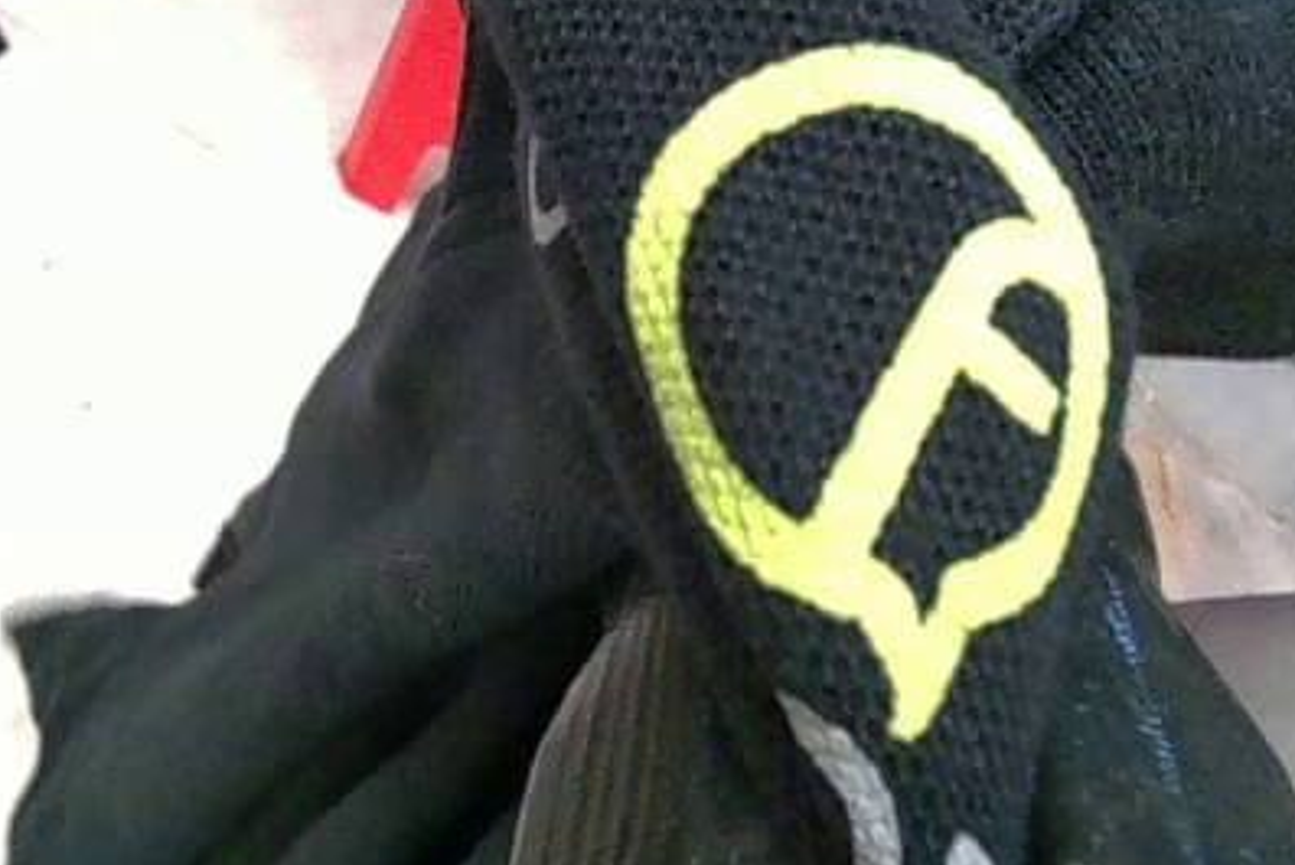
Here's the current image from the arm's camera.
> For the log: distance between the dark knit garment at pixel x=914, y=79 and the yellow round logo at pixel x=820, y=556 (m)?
0.022 m
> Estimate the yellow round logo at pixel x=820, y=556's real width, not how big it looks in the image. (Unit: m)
0.026 m
